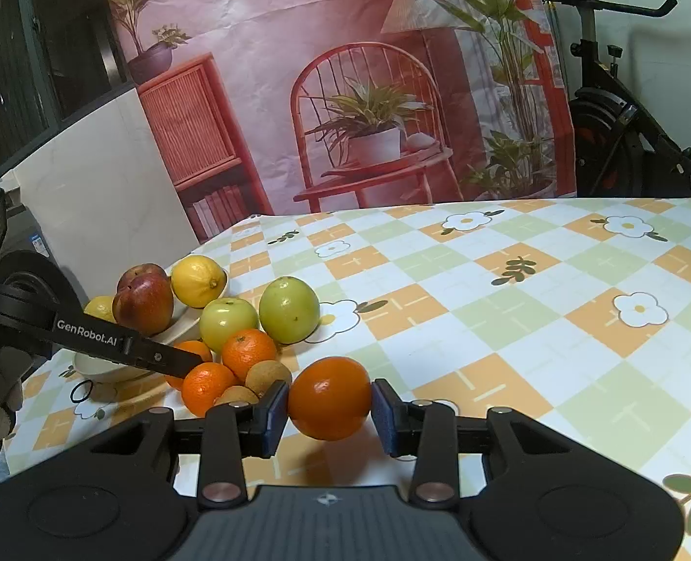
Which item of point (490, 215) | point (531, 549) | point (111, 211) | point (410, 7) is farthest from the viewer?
point (111, 211)

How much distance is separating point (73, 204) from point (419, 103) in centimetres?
121.5

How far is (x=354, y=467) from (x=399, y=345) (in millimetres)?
98

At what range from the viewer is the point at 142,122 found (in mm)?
1022

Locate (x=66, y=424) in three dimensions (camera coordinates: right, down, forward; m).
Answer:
(-0.260, 0.131, 0.248)

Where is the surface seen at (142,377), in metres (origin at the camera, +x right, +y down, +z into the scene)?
(-0.182, 0.086, 0.284)

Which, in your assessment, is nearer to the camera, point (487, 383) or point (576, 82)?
point (487, 383)

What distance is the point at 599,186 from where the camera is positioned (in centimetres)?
106.1

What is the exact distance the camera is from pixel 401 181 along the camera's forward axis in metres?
0.99

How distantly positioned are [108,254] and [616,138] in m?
1.85

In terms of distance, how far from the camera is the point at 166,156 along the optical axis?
0.81 meters

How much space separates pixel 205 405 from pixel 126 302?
17.2cm

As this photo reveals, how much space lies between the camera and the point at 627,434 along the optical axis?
0.415ft

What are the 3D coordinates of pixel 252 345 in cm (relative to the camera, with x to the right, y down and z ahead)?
(-6.2, 4.3, 23.6)

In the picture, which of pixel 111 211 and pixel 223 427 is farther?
pixel 111 211

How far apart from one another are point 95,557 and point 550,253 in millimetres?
346

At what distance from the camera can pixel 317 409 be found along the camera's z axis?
126 mm

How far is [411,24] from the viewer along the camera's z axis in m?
0.81

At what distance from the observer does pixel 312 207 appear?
0.96 m

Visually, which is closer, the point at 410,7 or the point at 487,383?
the point at 487,383

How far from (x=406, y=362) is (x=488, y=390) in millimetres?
58

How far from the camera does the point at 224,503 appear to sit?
5.2cm

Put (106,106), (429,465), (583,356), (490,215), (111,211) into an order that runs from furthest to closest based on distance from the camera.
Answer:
(111,211) → (106,106) → (490,215) → (583,356) → (429,465)
